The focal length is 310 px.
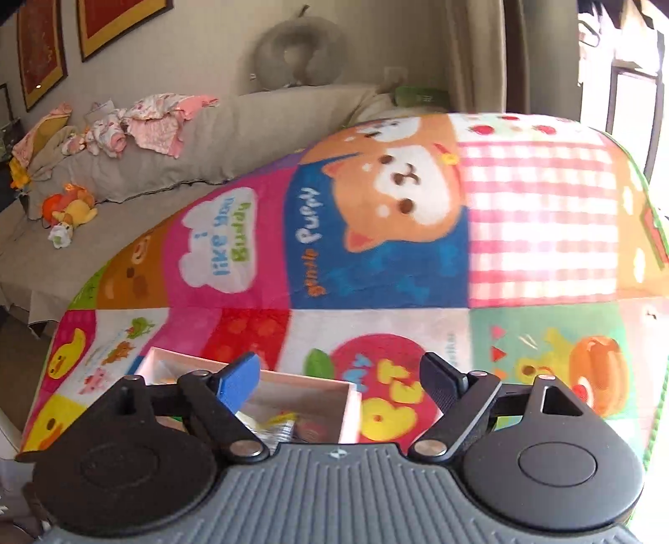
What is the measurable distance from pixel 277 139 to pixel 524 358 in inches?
35.13

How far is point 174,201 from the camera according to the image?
93.8 centimetres

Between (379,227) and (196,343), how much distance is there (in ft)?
0.83

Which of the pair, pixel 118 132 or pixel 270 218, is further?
pixel 118 132

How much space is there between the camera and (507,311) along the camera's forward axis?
29.5cm

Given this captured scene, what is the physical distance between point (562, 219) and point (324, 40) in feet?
3.08

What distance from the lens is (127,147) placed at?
3.189 feet

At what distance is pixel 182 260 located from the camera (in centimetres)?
38.6

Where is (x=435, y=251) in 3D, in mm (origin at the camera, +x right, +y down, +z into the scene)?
(97, -26, 304)

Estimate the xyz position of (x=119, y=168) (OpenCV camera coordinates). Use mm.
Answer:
(-963, -477, 1038)

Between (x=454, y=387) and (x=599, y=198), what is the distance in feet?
1.08

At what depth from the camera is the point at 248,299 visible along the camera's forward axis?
1.221 ft

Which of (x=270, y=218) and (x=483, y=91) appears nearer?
(x=270, y=218)

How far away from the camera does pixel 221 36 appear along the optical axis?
862 mm

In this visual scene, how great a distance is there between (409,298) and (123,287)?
439 millimetres

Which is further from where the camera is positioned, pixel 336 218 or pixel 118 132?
pixel 118 132

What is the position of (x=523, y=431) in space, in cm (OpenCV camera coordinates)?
(4.1, 3.5, 5.4)

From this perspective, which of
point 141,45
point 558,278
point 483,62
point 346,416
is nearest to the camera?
point 346,416

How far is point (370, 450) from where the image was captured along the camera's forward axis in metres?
0.06

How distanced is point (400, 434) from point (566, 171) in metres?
0.32

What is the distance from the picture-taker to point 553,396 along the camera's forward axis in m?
0.07

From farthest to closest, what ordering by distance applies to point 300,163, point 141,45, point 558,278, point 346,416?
point 141,45 > point 300,163 > point 558,278 > point 346,416

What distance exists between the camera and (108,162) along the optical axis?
1.03 meters
